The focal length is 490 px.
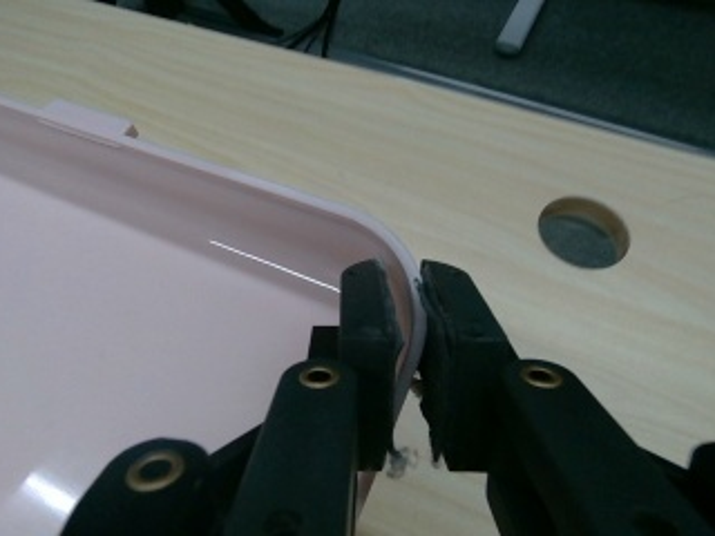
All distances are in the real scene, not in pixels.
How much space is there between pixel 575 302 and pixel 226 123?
0.242m

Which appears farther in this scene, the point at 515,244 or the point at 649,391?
the point at 515,244

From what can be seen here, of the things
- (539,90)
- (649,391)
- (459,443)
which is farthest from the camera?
(539,90)

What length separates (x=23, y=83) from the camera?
0.353m

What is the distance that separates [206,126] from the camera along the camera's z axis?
0.324m

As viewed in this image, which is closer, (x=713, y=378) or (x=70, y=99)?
(x=713, y=378)

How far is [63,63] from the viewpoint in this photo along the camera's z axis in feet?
1.192

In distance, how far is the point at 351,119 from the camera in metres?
0.325

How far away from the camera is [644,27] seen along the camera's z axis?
1.379 meters

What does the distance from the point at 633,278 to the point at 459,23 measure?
4.560 ft

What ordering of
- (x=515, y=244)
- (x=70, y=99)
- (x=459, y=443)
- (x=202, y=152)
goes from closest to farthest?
1. (x=459, y=443)
2. (x=515, y=244)
3. (x=202, y=152)
4. (x=70, y=99)

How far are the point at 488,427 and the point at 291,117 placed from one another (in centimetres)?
28.7

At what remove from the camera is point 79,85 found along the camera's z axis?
1.147ft

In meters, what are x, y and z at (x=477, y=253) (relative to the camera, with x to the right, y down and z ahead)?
(0.065, -0.008, 0.266)

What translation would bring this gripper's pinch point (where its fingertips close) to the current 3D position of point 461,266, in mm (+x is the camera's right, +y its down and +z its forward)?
(47, -7, 149)

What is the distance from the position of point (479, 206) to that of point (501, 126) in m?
0.070

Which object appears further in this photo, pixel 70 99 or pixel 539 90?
pixel 539 90

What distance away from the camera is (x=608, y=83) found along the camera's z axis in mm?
1265

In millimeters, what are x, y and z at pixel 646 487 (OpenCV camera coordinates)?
(31, 23, 51)

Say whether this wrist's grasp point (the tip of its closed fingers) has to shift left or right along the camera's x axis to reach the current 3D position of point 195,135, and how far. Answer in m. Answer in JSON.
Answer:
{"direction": "left", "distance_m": 0.116}

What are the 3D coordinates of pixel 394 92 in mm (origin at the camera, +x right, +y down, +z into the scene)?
(26, -122, 337)

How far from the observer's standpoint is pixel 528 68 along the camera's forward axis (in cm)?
131.1

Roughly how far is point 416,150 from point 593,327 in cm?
14.7

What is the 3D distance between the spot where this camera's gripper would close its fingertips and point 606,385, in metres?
0.163

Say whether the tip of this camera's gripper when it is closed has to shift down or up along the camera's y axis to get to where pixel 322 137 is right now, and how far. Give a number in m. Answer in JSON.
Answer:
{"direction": "up", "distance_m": 0.092}

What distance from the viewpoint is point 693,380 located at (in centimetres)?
22.5

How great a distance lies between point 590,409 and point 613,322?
0.668ft
